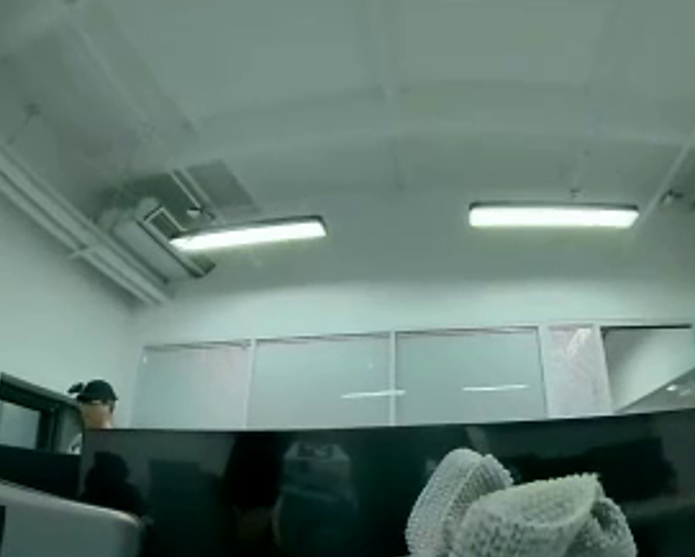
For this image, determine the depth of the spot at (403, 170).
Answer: 10.9 feet
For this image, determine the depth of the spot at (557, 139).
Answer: 8.9 feet
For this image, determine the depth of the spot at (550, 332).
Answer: 8.8 feet
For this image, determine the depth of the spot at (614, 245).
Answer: 9.5 feet
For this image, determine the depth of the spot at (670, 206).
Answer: 9.7 feet
